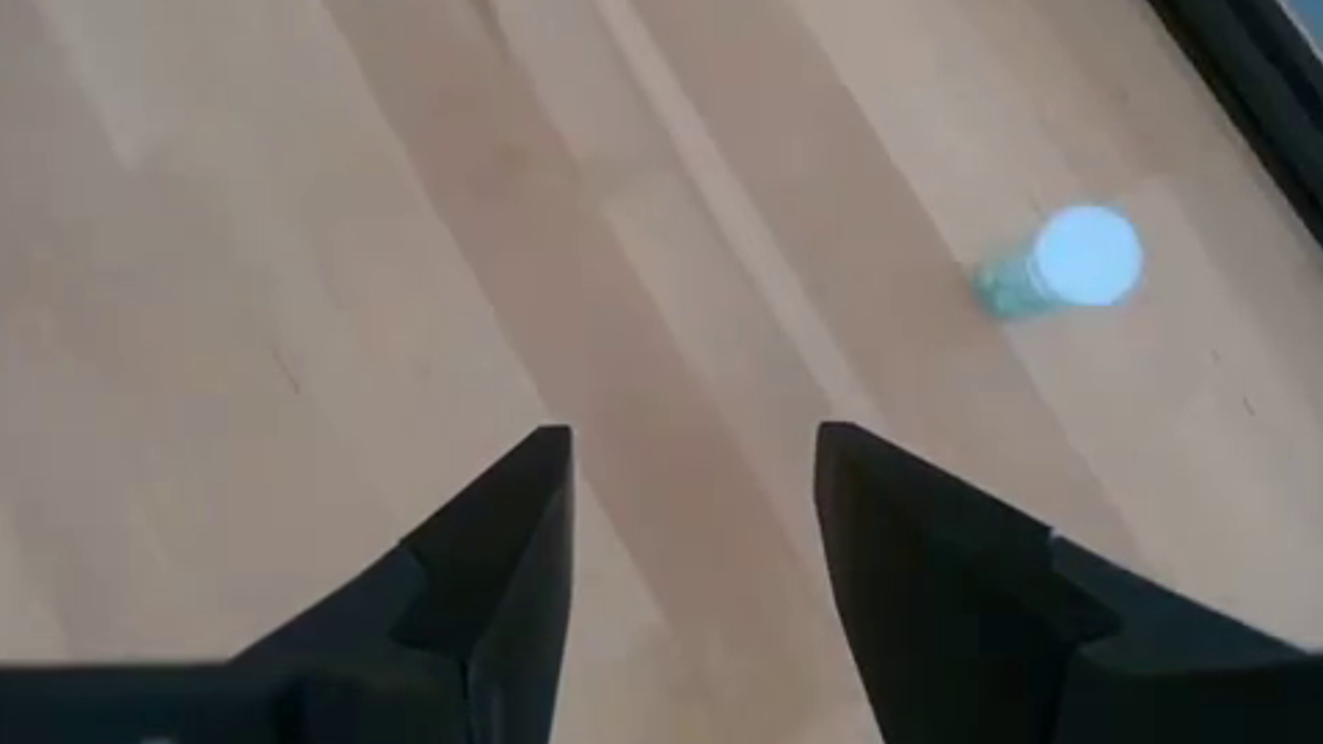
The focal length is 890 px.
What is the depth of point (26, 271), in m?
0.325
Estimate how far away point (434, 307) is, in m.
0.308
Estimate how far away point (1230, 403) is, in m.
0.280
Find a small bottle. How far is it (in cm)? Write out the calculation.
Position in the image: (1076, 265)
Edge pixels: (1051, 218), (1064, 308)
Span in pixels = sqrt((1064 - 1051)^2 + (308 - 218)^2) = 91 px
Actual span: about 2.4 cm
Depth = focal length * actual span / span in pixels = 890 * 2.4 / 91 = 23.5 cm
